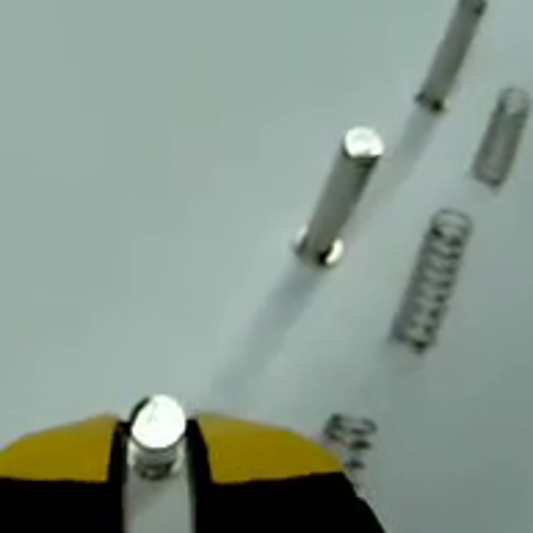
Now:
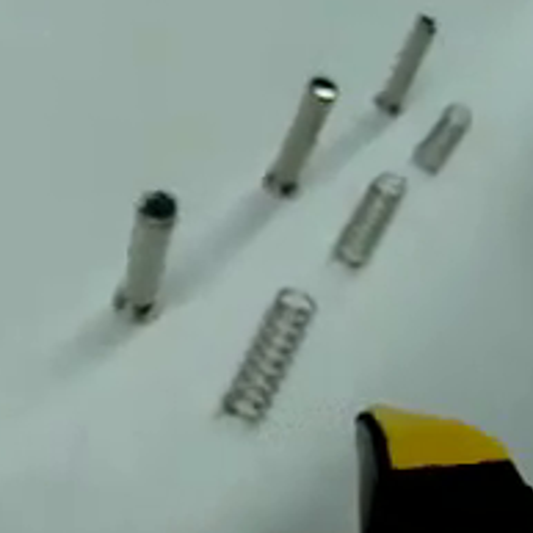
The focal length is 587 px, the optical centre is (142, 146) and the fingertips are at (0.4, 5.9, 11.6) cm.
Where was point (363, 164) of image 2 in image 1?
[416, 189]
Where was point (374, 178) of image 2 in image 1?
[431, 215]
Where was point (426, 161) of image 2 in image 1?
[488, 173]
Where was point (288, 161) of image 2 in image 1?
[323, 230]
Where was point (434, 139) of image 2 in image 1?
[494, 140]
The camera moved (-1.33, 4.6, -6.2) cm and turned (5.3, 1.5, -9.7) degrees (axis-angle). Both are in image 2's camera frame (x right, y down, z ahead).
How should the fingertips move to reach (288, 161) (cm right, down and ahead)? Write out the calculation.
Match in image 1: (323, 230)
Lens distortion: small
With the camera's turn undone = (323, 230) rotated by (-5.3, -1.5, 9.7) degrees = (288, 314)
Shift in y = 314 − 161 = 153 px
Pixels from centre = 314 − 146 = 168 px
Depth = (focal length × move down − pixels from centre × move ahead) ÷ shift = (587 × 4.6 − 168 × (-6.2)) ÷ 153 = (2700.2 − (-1041.6)) ÷ 153 = 3741.8 ÷ 153 = 24.5 cm
Right of the camera = (x − centre x) × depth ÷ focal length = (288 − 142) × 24.5 ÷ 587 = 6.1 cm
Down from the camera = (y − centre y) × depth ÷ focal length = (161 − 146) × 24.5 ÷ 587 = 0.6 cm
Offset = (right, down, depth) − fingertips = (6.1, 0.6, 24.5) − (0.4, 5.9, 11.6) = (5.7, -5.3, 12.9) cm
If I closed now, would that point be between the fingertips? no
